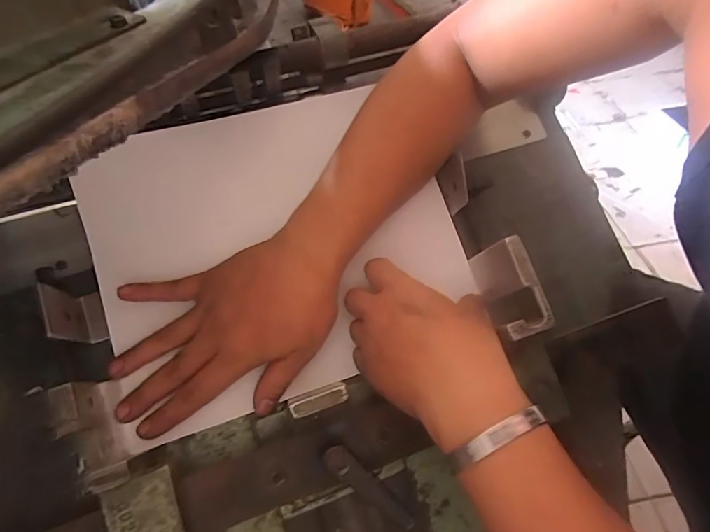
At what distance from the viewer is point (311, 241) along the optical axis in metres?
0.354

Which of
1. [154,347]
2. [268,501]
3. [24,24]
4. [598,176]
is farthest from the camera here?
[598,176]

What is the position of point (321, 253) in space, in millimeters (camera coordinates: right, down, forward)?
(-24, -10, 357)

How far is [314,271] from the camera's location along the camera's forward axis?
35.6cm

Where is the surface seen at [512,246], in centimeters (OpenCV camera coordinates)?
(11.6, -1.5, 35.0)

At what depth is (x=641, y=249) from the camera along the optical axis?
1208mm

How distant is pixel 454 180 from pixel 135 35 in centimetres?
26.1

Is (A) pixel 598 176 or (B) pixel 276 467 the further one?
(A) pixel 598 176

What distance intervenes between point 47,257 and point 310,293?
0.739 ft

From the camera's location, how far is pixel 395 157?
14.31 inches

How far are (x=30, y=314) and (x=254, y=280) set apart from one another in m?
0.181

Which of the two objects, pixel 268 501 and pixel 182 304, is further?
pixel 182 304

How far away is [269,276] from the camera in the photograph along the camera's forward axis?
0.351 metres

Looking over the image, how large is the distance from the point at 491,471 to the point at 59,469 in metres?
0.307

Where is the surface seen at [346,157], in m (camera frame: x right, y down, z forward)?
(-0.006, -0.086, 0.370)

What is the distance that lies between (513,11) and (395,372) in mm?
262

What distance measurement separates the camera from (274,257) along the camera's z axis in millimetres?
361

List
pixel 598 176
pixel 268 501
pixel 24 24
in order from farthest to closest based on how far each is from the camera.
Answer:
pixel 598 176
pixel 268 501
pixel 24 24

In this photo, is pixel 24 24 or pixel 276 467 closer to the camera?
pixel 24 24

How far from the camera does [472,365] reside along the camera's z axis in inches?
11.62

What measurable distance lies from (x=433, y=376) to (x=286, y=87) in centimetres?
29.2

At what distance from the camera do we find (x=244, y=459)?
1.117ft

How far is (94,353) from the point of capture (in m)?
0.383
